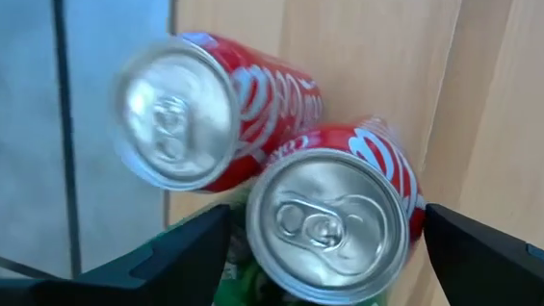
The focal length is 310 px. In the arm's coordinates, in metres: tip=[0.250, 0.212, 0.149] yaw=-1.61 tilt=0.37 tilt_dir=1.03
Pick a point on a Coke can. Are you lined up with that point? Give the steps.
Coke can: pixel (336, 203)
Going straight down, the gripper lands at: (322, 217)
Gap right in the image ≈ 0.006 m
Gap up in the image ≈ 0.007 m
Image right, in the arm's axes = (cos(yaw), sin(yaw)) = (cos(-1.61), sin(-1.61)) = (-0.039, -0.999)
Image up, in the arm's axes = (-sin(yaw), cos(yaw)) = (0.999, -0.039)
Move = gap right × image right + gap up × image up = 0.006 × (-0.039, -0.999) + 0.007 × (0.999, -0.039) = (0.007, -0.006) m
New position = tip + move = (0.250, 0.212) + (0.007, -0.006) = (0.257, 0.206) m
Distance to move = √(0.007² + (-0.006)²) = 0.009 m
Lined up (within 0.02 m)? 0.009 < 0.02, so yes
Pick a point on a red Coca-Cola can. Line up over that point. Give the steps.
Red Coca-Cola can: pixel (212, 100)
Going straight down, the gripper lands at: (322, 217)
Gap right in the image ≈ -0.039 m
Gap up in the image ≈ 0.041 m
Image right, in the arm's axes = (cos(yaw), sin(yaw)) = (cos(-1.61), sin(-1.61)) = (-0.039, -0.999)
Image up, in the arm's axes = (-sin(yaw), cos(yaw)) = (0.999, -0.039)
Move = gap right × image right + gap up × image up = -0.039 × (-0.039, -0.999) + 0.041 × (0.999, -0.039) = (0.042, 0.037) m
New position = tip + move = (0.250, 0.212) + (0.042, 0.037) = (0.292, 0.249) m
Distance to move = √(0.042² + 0.037²) = 0.056 m
Lined up before moving (within 0.02 m)? 0.056 ≥ 0.02, so no
